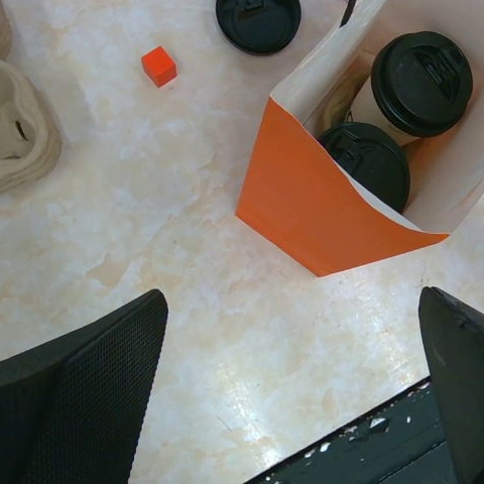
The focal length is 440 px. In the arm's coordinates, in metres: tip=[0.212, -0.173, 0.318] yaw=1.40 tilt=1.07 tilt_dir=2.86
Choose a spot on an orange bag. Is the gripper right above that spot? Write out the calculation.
Orange bag: at (305, 206)
Going straight down, the gripper lands at: (232, 315)
Gap right in the image ≈ 0.033 m
Gap up in the image ≈ 0.069 m
Image right, in the arm's axes = (cos(yaw), sin(yaw)) = (cos(1.40), sin(1.40)) = (0.170, 0.985)
Image up, in the arm's axes = (-sin(yaw), cos(yaw)) = (-0.985, 0.170)
Move = gap right × image right + gap up × image up = 0.033 × (0.170, 0.985) + 0.069 × (-0.985, 0.170) = (-0.062, 0.044) m
Goal = tip + move = (0.212, -0.173) + (-0.062, 0.044) = (0.150, -0.129) m
Length of the move = √((-0.062)² + 0.044²) = 0.076 m
Lined up (within 0.02 m)? 0.076 ≥ 0.02, so no
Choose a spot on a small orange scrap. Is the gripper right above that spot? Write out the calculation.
Small orange scrap: at (158, 66)
Going straight down, the gripper lands at: (232, 315)
Gap right in the image ≈ -0.085 m
Gap up in the image ≈ 0.246 m
Image right, in the arm's axes = (cos(yaw), sin(yaw)) = (cos(1.40), sin(1.40)) = (0.170, 0.985)
Image up, in the arm's axes = (-sin(yaw), cos(yaw)) = (-0.985, 0.170)
Move = gap right × image right + gap up × image up = -0.085 × (0.170, 0.985) + 0.246 × (-0.985, 0.170) = (-0.257, -0.042) m
Goal = tip + move = (0.212, -0.173) + (-0.257, -0.042) = (-0.045, -0.215) m
Length of the move = √((-0.257)² + (-0.042)²) = 0.260 m
Lined up (within 0.02 m)? 0.260 ≥ 0.02, so no
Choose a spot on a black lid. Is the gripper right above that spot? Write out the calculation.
Black lid: at (259, 22)
Going straight down, the gripper lands at: (232, 315)
Gap right in the image ≈ 0.017 m
Gap up in the image ≈ 0.317 m
Image right, in the arm's axes = (cos(yaw), sin(yaw)) = (cos(1.40), sin(1.40)) = (0.170, 0.985)
Image up, in the arm's axes = (-sin(yaw), cos(yaw)) = (-0.985, 0.170)
Move = gap right × image right + gap up × image up = 0.017 × (0.170, 0.985) + 0.317 × (-0.985, 0.170) = (-0.309, 0.071) m
Goal = tip + move = (0.212, -0.173) + (-0.309, 0.071) = (-0.097, -0.102) m
Length of the move = √((-0.309)² + 0.071²) = 0.317 m
Lined up (within 0.02 m)? 0.317 ≥ 0.02, so no
